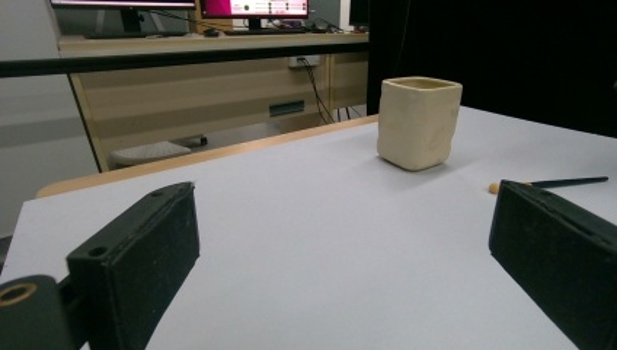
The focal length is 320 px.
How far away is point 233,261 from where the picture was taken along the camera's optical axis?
0.265 metres

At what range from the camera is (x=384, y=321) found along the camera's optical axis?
210mm

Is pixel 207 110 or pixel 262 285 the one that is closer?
pixel 262 285

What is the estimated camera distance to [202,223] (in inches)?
12.41

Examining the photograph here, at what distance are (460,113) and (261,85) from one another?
1077 mm

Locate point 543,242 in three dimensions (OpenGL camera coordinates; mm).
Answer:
(56, -16, -74)

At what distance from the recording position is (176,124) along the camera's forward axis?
1419 mm

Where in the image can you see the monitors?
[255, 6]

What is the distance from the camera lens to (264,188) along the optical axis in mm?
379

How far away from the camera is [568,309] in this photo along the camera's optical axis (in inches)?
2.69

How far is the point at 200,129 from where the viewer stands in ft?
4.876

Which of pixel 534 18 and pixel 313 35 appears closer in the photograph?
pixel 534 18

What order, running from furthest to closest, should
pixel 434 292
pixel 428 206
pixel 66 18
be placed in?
pixel 66 18, pixel 428 206, pixel 434 292

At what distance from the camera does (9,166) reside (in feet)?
3.647

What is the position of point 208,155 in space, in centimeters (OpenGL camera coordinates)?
(-16.5, 3.3, -52.2)

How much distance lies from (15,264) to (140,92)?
3.882 feet

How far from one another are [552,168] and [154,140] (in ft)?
4.618

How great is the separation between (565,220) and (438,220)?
259mm
